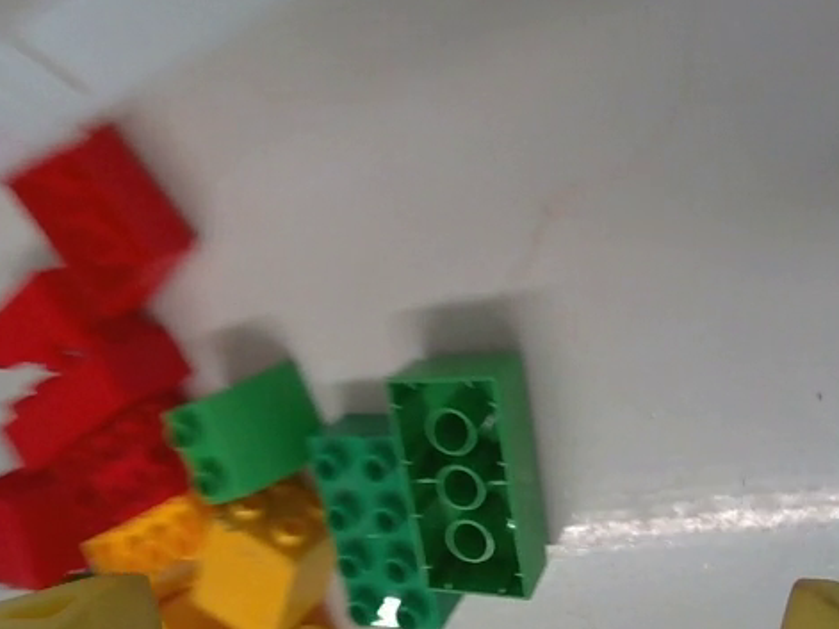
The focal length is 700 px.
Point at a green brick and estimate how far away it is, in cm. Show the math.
Pixel: (458, 407)
Edge pixels: (452, 357), (485, 593)
Size in the image = sqrt((485 - 452)**2 + (593 - 357)**2) = 238 px
Real size ~ 6.5 cm
Depth = focal length * real size / size in the image = 700 * 6.5 / 238 = 19.1 cm
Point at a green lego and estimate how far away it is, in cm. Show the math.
Pixel: (241, 437)
Edge pixels: (185, 463), (314, 408)
Size in the image = sqrt((314 - 185)**2 + (463 - 408)**2) = 140 px
Real size ~ 4.1 cm
Depth = focal length * real size / size in the image = 700 * 4.1 / 140 = 20.5 cm
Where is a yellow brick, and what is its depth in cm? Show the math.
Pixel: (269, 553)
Edge pixels: (230, 626), (309, 490)
Size in the image = sqrt((309 - 230)**2 + (626 - 490)**2) = 157 px
Real size ~ 4.9 cm
Depth = focal length * real size / size in the image = 700 * 4.9 / 157 = 21.8 cm
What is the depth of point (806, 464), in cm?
17.0
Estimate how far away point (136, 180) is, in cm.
21.1
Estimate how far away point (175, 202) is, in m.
0.220
